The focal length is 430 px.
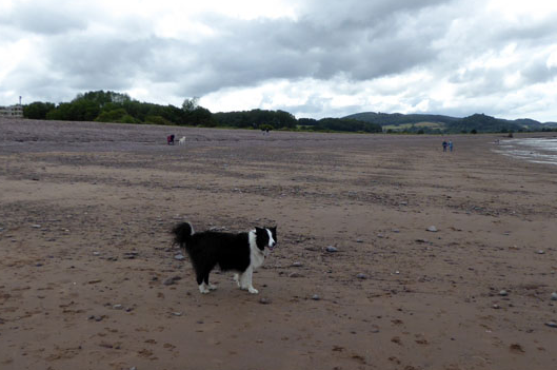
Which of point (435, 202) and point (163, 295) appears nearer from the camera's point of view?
point (163, 295)

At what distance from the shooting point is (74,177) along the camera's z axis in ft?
52.7

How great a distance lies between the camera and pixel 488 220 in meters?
10.4

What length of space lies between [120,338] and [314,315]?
2.20 m

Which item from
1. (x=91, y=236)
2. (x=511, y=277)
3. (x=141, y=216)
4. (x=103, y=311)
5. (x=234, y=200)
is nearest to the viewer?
(x=103, y=311)

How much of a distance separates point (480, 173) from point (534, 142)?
61.2m

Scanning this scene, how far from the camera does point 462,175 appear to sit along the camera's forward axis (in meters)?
20.9

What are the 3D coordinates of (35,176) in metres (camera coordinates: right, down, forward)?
(-8.58, -0.30, 15.84)

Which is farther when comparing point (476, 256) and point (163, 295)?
point (476, 256)

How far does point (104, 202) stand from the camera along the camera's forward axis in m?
11.6

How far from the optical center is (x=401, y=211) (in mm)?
11418

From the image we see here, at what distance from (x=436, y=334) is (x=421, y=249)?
11.2 ft

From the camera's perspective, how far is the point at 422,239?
8697 millimetres

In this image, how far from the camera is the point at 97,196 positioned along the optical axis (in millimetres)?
12516

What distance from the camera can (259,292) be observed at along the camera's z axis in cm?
616

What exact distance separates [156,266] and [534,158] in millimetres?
35158

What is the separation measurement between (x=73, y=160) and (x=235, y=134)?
48625 millimetres

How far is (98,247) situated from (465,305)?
6.13 m

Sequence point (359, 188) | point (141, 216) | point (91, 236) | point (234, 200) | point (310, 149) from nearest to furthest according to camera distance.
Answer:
point (91, 236)
point (141, 216)
point (234, 200)
point (359, 188)
point (310, 149)

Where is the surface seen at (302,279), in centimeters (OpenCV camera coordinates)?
(38, 144, 654)

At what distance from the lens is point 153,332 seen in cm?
488

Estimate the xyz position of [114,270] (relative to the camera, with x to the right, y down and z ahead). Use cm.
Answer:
(-249, 130, 673)

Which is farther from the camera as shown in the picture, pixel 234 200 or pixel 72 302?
pixel 234 200
